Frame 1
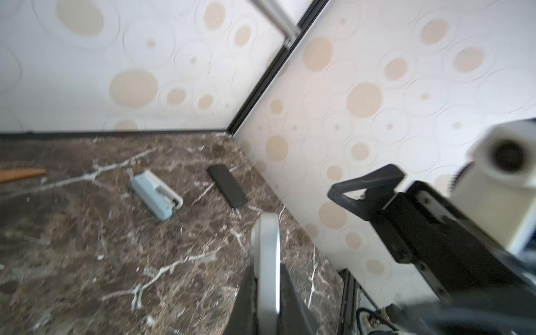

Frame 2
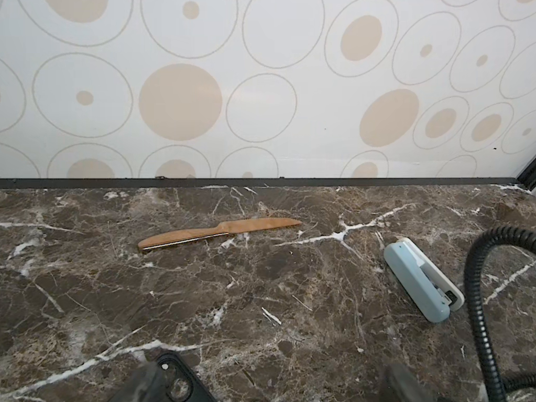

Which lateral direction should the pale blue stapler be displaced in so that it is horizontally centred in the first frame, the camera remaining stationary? Right.
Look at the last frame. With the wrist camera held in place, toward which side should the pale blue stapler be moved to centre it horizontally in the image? Left.
